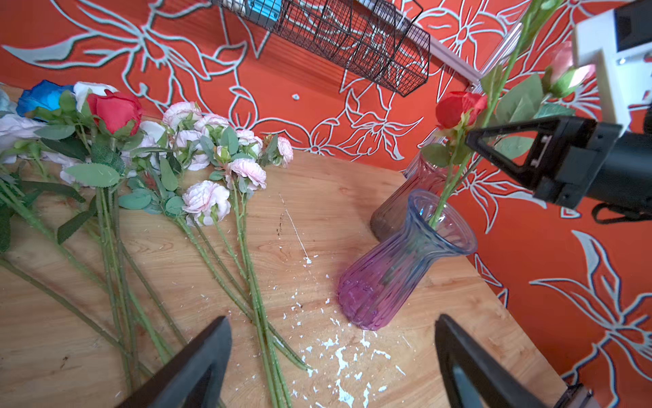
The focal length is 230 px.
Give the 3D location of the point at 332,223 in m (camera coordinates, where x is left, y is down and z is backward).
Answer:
(-0.007, 0.057, -0.539)

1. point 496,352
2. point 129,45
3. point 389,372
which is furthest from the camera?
point 496,352

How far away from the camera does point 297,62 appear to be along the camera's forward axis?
0.57 metres

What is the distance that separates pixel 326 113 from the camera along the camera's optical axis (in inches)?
26.89

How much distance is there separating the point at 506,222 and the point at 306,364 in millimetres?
709

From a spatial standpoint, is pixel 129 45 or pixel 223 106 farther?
pixel 223 106

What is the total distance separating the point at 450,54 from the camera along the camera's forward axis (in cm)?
66.5

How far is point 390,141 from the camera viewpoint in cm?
84.4

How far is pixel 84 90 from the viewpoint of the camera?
31.0 cm

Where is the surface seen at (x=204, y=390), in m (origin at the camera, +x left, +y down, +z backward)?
(0.045, 0.066, -0.083)

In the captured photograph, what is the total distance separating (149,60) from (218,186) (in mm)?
308

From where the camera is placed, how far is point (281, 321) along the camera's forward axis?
0.34m

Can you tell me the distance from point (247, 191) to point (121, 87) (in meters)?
0.34

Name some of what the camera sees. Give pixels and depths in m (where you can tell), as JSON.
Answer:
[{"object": "red rose", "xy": [458, 108], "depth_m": 0.335}, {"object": "purple glass vase", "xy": [394, 268]}]

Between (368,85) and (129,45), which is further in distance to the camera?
(368,85)

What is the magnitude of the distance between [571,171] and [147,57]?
68.2 cm

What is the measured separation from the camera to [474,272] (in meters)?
0.68

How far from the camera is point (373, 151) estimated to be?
848mm
